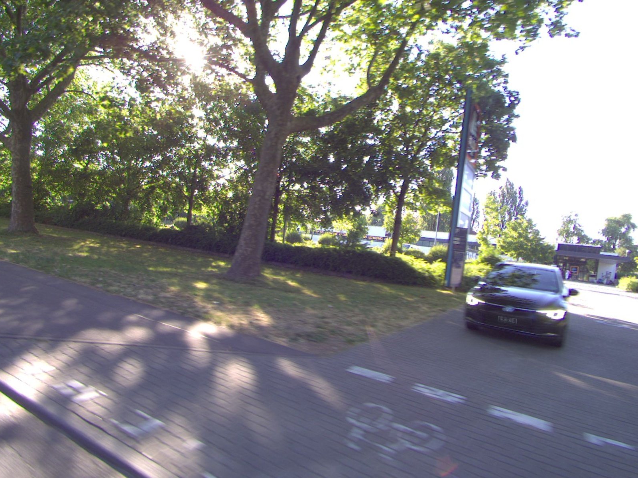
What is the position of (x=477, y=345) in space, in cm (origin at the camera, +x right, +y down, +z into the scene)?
(271, 176, 679)

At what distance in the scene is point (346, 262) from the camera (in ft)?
57.1

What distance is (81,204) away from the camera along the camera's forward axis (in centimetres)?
2955

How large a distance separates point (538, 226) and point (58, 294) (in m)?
52.6

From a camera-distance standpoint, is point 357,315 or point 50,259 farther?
point 50,259

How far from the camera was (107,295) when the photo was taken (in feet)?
23.2

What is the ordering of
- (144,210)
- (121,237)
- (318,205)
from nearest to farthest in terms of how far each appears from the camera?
(318,205), (121,237), (144,210)

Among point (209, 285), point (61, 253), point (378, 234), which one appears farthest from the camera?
point (378, 234)

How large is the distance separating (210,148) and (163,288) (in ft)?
51.7

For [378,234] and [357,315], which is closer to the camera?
[357,315]

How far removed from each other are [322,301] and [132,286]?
416cm

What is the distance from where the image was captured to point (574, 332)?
933cm

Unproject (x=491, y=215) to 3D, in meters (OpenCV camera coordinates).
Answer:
(15.12, -1.95, 35.08)

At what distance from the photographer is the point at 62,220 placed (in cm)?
2895

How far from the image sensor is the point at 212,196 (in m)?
29.4

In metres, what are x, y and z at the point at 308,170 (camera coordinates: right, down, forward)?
(-0.48, -2.96, 17.79)

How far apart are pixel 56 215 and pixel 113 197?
4759 mm

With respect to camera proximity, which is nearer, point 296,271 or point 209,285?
point 209,285

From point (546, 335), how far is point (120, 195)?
2977 centimetres

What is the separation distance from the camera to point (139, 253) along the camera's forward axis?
1732cm

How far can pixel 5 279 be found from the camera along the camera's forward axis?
293 inches

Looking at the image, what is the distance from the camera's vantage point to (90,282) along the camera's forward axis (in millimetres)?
7979

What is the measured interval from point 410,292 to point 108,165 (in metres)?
28.7
